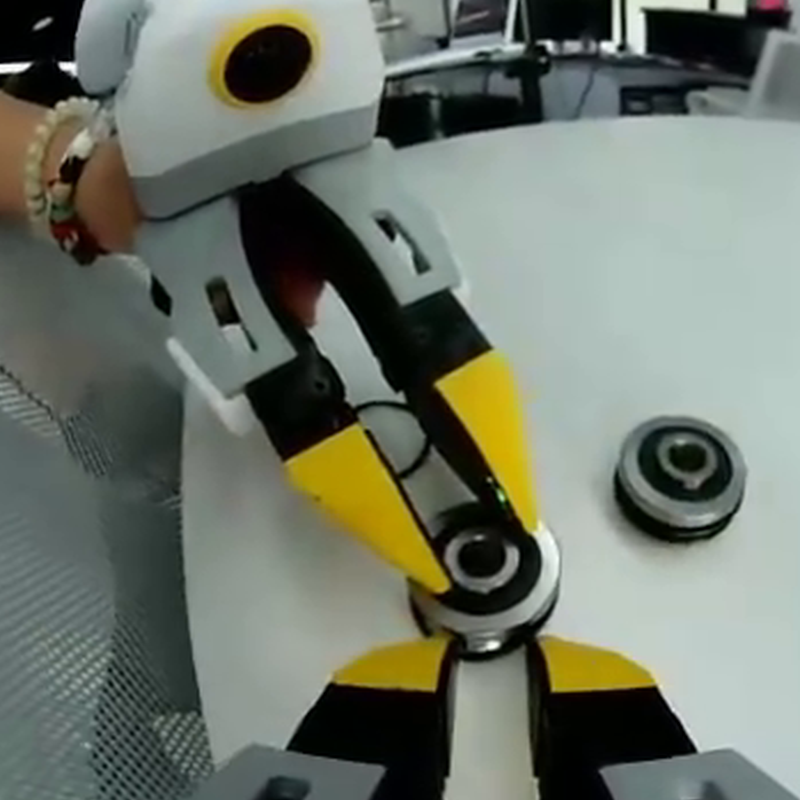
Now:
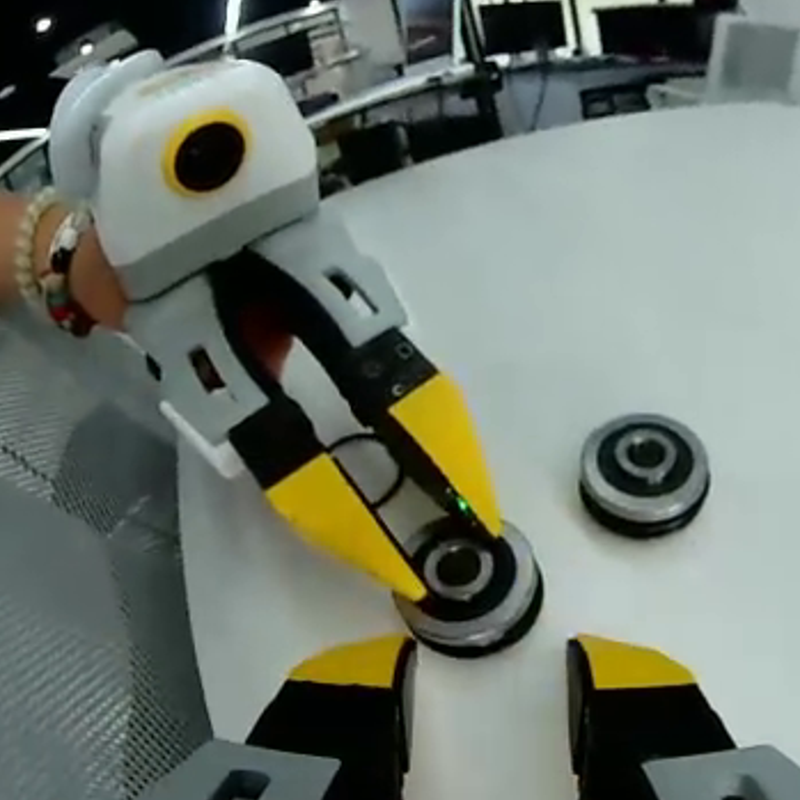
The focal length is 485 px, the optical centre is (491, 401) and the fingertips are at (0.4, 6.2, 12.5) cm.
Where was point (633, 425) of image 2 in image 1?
[676, 426]
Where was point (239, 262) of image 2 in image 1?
[276, 189]
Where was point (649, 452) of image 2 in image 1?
[690, 456]
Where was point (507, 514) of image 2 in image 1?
[542, 508]
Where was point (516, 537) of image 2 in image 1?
[544, 530]
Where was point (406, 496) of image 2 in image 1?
[430, 473]
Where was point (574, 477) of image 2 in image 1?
[610, 472]
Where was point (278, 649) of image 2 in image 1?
[275, 626]
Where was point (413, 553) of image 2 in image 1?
[435, 538]
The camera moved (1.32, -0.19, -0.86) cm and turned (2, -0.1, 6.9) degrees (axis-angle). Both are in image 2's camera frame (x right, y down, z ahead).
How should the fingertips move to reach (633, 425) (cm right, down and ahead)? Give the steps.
Same point in image 1: (676, 426)
Lens distortion: too large to triangulate
Estimated depth ≈ 15.8 cm
Right of the camera ≈ 4.8 cm
Down from the camera ≈ 0.8 cm
Offset = (right, down, depth) - fingertips = (4.8, 0.8, 15.8) - (0.4, 6.2, 12.5) = (4.4, -5.4, 3.3) cm
Would closing now pinch that exact spot? no
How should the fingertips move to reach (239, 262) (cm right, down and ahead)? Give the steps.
Same point in image 1: (276, 189)
Lens distortion: too large to triangulate
Estimated depth ≈ 13.8 cm
Right of the camera ≈ -8.2 cm
Down from the camera ≈ -4.5 cm
Offset = (right, down, depth) - fingertips = (-8.2, -4.5, 13.8) - (0.4, 6.2, 12.5) = (-8.6, -10.7, 1.3) cm
Would closing now pinch that exact spot? no
